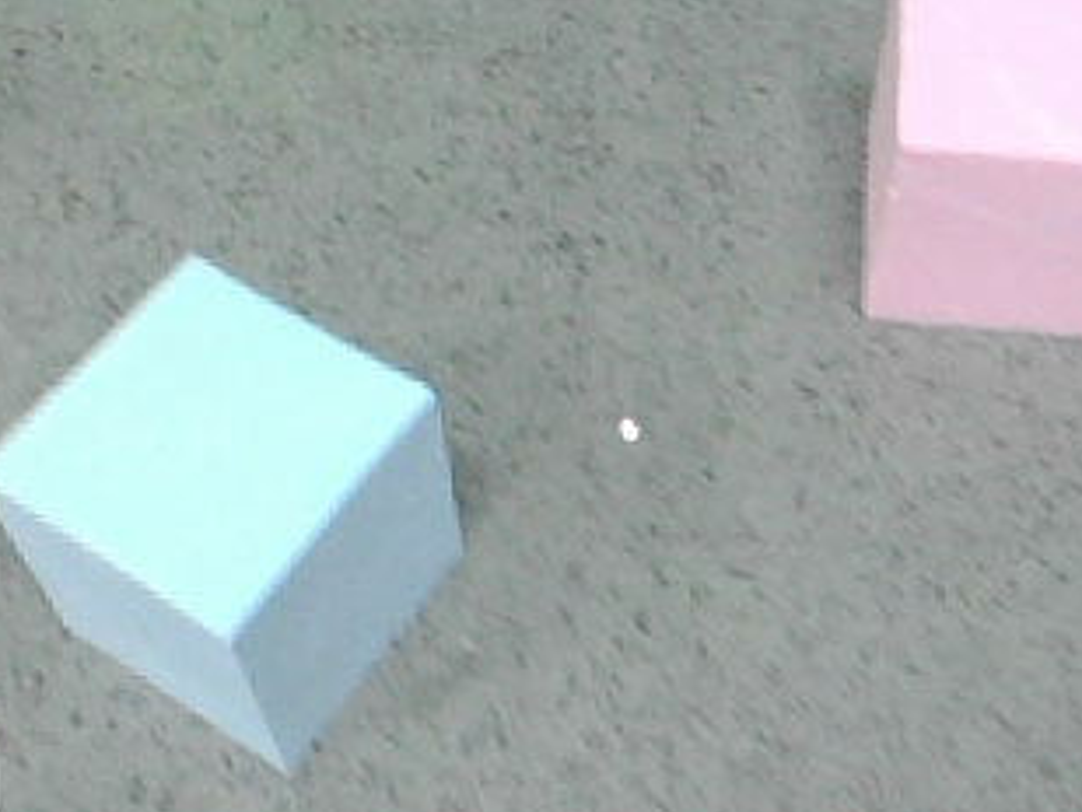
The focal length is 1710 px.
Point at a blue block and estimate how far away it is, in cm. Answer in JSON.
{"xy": [225, 498], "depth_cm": 30.5}
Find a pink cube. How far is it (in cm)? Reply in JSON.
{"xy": [1034, 138], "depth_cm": 35.2}
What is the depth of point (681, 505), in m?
0.37
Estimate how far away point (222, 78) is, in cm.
44.6
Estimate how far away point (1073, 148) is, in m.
0.35
